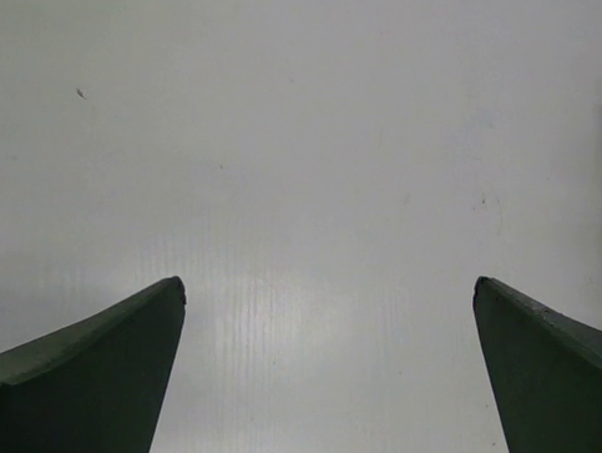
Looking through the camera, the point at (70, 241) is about 0.268 metres away.
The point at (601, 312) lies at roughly 0.433 metres from the camera.
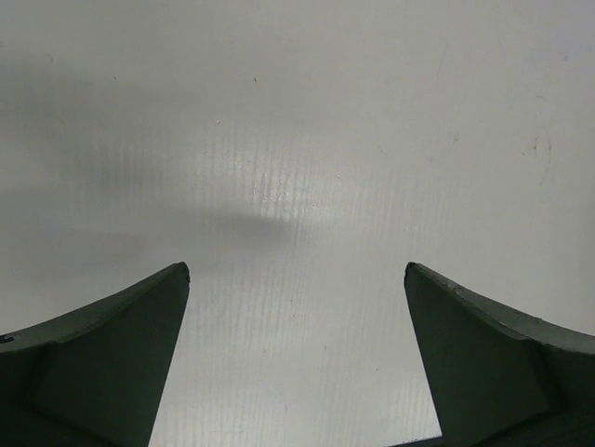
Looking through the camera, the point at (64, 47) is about 0.157 metres away.
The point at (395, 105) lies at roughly 0.214 metres from the camera.
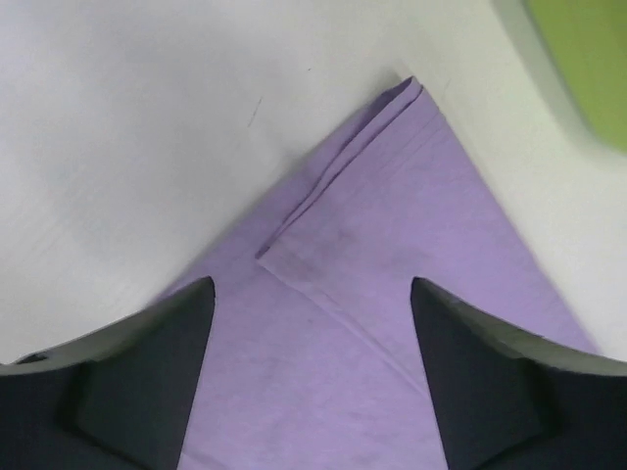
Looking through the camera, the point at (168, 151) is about 0.186 metres away.
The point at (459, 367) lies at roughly 0.100 metres from the camera.
